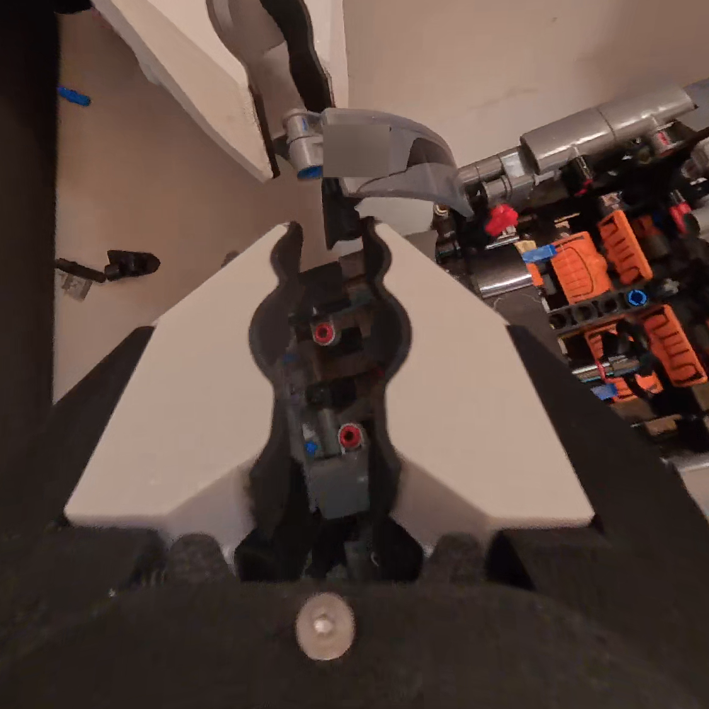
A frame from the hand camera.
Q: Which is nearer to us in this shot, point (217, 302) or point (579, 538)?
A: point (579, 538)
Q: Which is nearer to us in this shot, point (527, 442) or point (681, 133)?
A: point (527, 442)
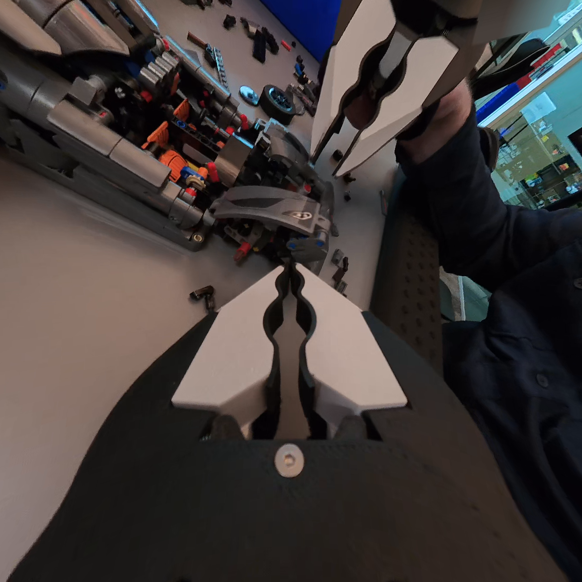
Q: Which is nearer to us in this shot, the pale desk @ (78, 314) or point (531, 86)?
A: pale desk @ (78, 314)
Q: Which is nearer to us in this shot, point (519, 350) or the grey wheel-arch panel @ (270, 205)?
A: grey wheel-arch panel @ (270, 205)
